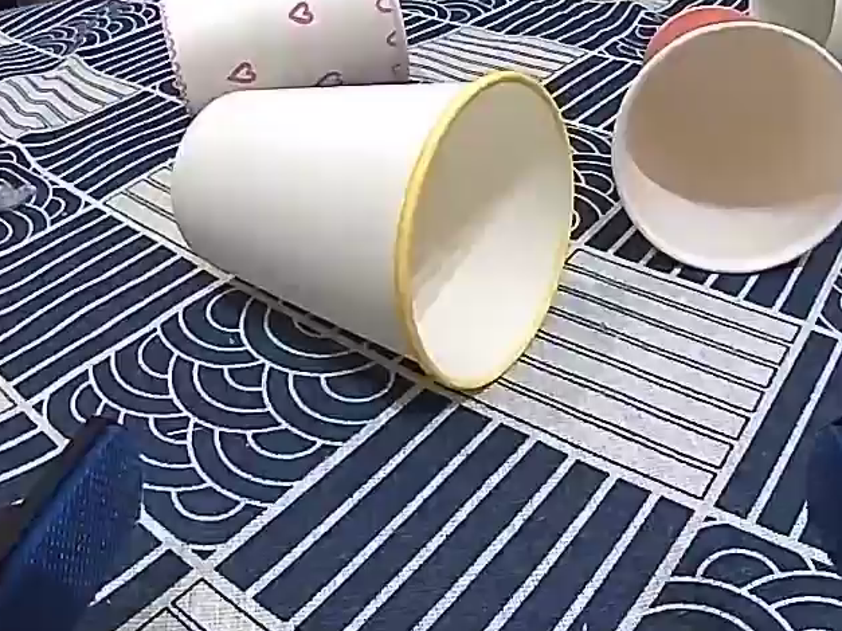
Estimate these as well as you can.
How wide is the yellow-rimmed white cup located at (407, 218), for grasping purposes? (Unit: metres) 0.060m.
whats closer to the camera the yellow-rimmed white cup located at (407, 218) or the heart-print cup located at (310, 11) The yellow-rimmed white cup.
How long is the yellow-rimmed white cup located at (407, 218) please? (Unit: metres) 0.104m.
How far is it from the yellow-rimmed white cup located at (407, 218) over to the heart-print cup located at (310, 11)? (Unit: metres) 0.171m.
